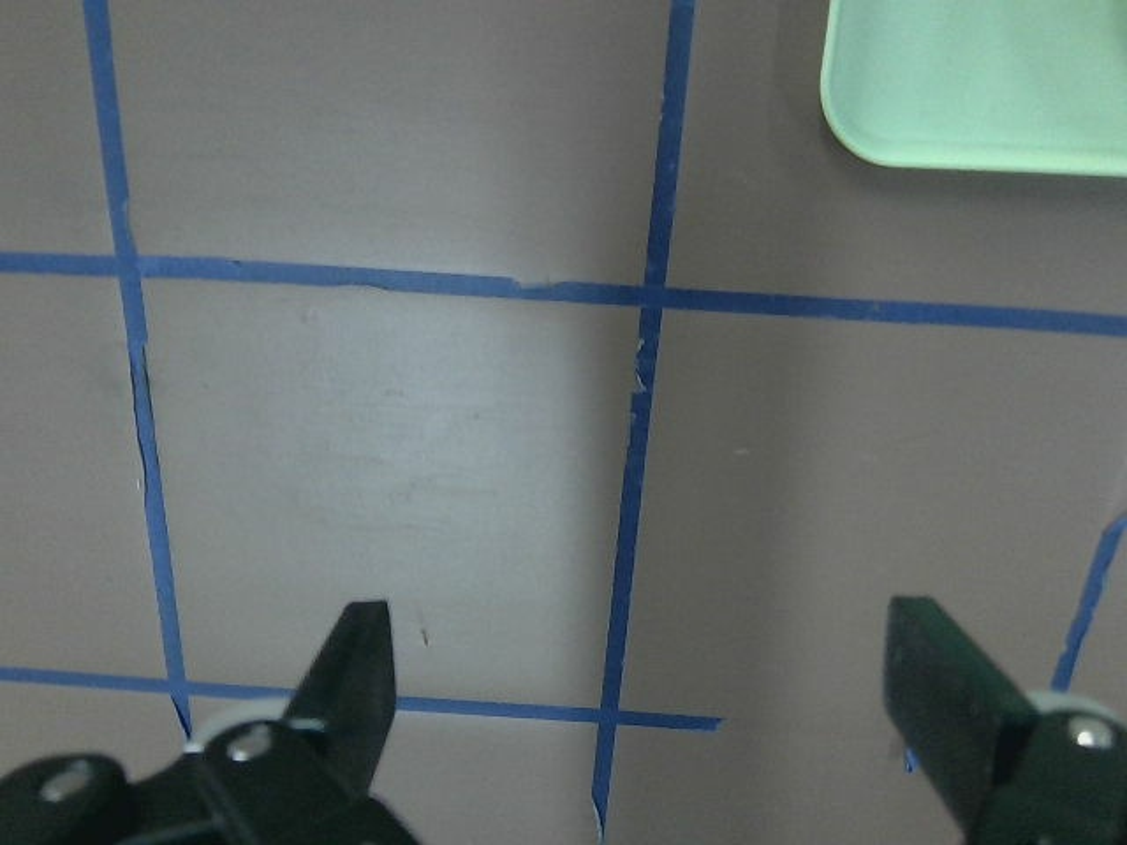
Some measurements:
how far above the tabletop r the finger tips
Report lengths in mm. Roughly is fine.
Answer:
234 mm
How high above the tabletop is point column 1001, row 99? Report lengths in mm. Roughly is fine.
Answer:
0 mm
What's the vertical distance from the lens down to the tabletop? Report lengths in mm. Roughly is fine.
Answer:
371 mm
